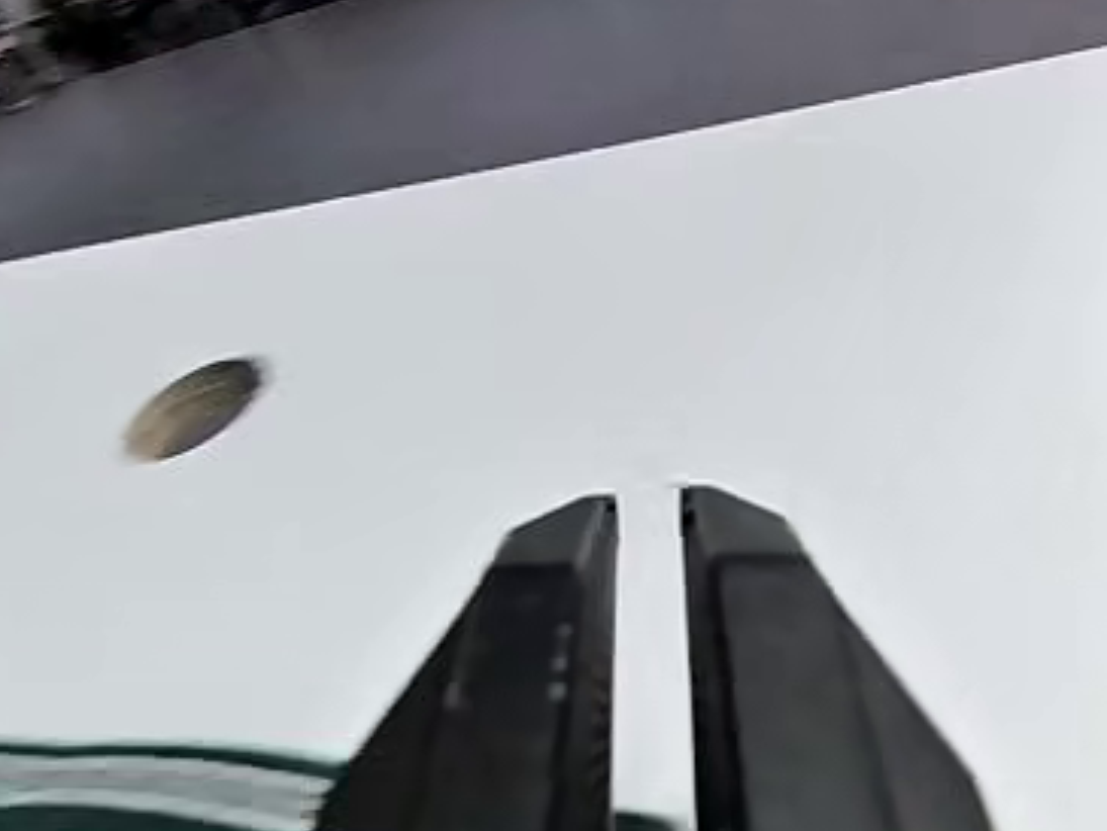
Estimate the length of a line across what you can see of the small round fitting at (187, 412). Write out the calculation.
Real span ≈ 5.3 cm
Edges: (123, 445), (264, 374)
Apparent span = √((264 − 123)² + (445 − 374)²) = 158 px
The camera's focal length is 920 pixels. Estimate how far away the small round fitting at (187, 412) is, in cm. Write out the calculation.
Distance from the camera = focal length × real span / apparent span = 920 × 5.3 / 158 = 30.9 cm
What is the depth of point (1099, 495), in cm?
19.8
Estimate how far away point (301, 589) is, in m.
0.243
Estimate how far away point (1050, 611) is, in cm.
18.2
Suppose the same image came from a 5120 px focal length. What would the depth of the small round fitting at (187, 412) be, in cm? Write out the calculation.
Distance from the camera = focal length × real span / apparent span = 5120 × 5.3 / 158 = 171.7 cm
